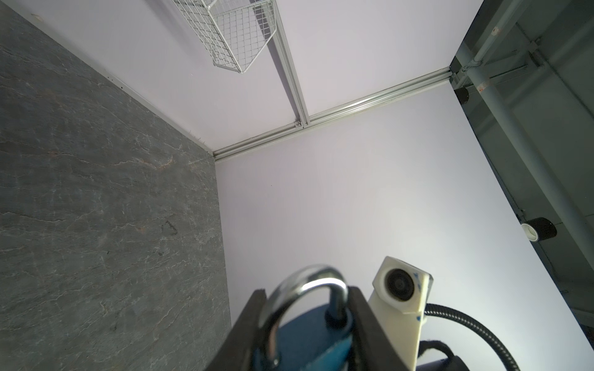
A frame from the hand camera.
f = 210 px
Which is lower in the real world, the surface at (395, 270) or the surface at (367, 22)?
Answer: The surface at (395, 270).
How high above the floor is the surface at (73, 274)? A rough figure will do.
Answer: 0 cm.
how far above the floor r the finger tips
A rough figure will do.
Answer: 36 cm.
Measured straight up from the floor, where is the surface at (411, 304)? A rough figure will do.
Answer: 42 cm.
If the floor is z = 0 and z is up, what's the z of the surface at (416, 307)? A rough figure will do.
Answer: 43 cm.
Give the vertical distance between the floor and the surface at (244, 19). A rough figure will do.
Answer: 32 cm.
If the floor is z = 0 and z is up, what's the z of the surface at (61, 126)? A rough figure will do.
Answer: 0 cm.
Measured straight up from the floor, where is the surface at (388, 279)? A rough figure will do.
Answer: 41 cm.
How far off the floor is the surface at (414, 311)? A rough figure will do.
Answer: 42 cm.
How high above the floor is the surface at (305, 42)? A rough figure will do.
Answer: 44 cm.
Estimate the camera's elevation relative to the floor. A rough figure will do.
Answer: 39 cm.
